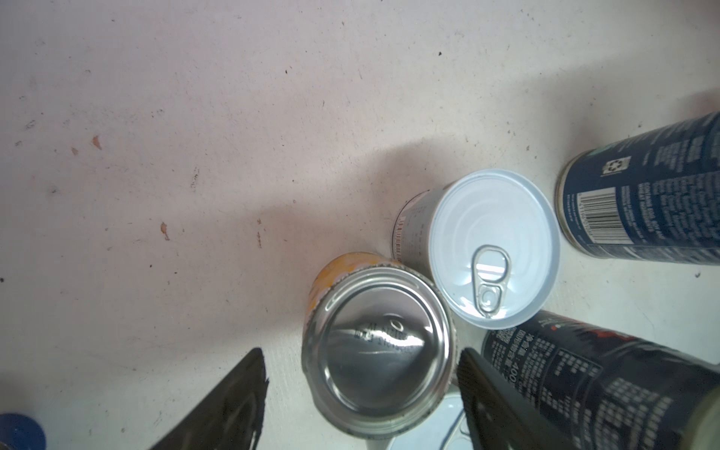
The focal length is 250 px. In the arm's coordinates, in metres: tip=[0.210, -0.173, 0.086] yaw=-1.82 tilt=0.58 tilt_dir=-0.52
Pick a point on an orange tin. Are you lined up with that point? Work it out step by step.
Orange tin: pixel (374, 351)
Where the gripper would land: (360, 366)
Offset right in the image ~ 0.005 m
Offset up in the image ~ 0.006 m
Image right, in the arm's axes = (cos(yaw), sin(yaw)) = (cos(-1.82), sin(-1.82)) = (-0.247, -0.969)
Image up, in the arm's axes = (-sin(yaw), cos(yaw)) = (0.969, -0.247)
Move = offset right * image right + offset up * image up = 0.005 * (-0.247, -0.969) + 0.006 * (0.969, -0.247) = (0.005, -0.006) m
Goal = tip + move = (0.210, -0.173) + (0.005, -0.006) = (0.215, -0.179) m
Length of the move = sqrt(0.005**2 + (-0.006)**2) = 0.008 m
Lined up (within 0.02 m)? 0.008 < 0.02, so yes
